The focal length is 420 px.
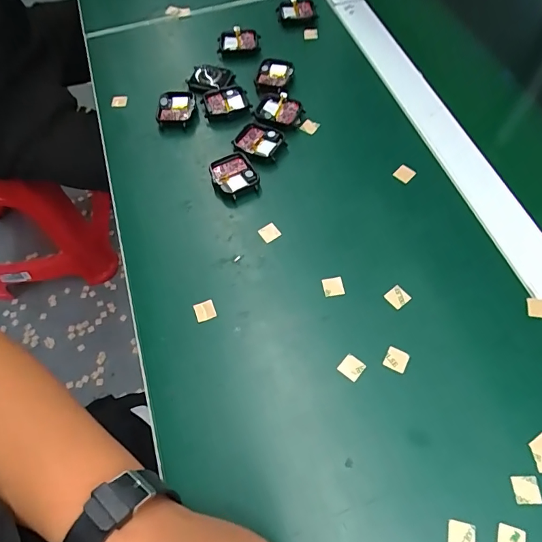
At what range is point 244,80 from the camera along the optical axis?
1.463 feet

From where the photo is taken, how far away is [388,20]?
2.126 feet

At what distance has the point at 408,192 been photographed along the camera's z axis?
1.242 feet

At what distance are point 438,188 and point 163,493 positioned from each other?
32.2 cm

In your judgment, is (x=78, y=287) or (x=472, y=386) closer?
(x=472, y=386)

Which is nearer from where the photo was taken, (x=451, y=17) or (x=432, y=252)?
(x=432, y=252)

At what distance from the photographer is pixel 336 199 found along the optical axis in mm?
383

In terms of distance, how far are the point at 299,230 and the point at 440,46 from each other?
23.22 inches

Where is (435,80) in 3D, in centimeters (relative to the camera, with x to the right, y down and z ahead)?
(31.3, -36.2, 80.0)

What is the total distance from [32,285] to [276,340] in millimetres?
1034

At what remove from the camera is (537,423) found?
0.920 ft

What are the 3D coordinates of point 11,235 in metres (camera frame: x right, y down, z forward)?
(-0.779, -0.105, 1.261)

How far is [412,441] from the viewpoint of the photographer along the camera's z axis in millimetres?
279

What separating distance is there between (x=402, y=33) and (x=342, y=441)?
66.5 centimetres

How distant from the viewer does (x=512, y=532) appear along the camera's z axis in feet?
0.83

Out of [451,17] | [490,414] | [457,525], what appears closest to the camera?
[457,525]

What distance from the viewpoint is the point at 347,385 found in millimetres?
300

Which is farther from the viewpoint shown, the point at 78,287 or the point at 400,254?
the point at 78,287

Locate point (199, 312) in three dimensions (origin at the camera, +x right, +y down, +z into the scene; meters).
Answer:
(-0.056, 0.032, 0.329)

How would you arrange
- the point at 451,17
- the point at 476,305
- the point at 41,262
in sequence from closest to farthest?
the point at 476,305 → the point at 451,17 → the point at 41,262

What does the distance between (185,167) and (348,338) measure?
0.725ft

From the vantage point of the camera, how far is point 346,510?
10.35 inches

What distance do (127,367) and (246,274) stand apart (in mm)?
881
